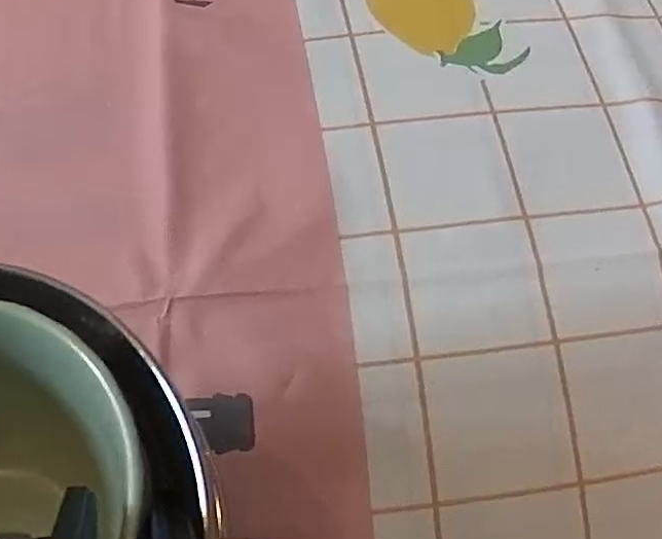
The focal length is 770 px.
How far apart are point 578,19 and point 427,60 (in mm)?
78

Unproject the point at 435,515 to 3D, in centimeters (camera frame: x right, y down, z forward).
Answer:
(3.5, 7.4, 23.0)

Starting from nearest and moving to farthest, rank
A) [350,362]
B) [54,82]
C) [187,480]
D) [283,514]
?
[187,480]
[283,514]
[350,362]
[54,82]

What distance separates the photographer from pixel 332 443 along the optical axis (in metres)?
0.240

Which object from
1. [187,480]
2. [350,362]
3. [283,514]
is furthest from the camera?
[350,362]

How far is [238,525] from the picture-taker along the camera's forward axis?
0.750 feet

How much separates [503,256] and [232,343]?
0.326 feet

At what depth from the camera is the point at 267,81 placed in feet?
1.006

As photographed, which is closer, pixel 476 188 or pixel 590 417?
pixel 590 417

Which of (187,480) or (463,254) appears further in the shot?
(463,254)

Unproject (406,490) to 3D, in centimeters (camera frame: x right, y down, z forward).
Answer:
(2.5, 6.7, 23.4)

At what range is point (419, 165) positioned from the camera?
0.286 m

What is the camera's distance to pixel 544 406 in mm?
245

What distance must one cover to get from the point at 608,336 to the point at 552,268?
0.031m

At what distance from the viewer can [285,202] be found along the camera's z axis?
0.280m

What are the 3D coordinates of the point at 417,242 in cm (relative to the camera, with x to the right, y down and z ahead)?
(3.1, -1.0, 27.2)

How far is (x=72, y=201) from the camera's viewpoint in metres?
0.283

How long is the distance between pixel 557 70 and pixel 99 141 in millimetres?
191

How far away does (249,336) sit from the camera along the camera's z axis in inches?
10.12

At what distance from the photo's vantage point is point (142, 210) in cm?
28.0

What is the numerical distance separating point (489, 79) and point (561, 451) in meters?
0.148

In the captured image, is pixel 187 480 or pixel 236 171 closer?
pixel 187 480

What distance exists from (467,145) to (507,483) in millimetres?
125
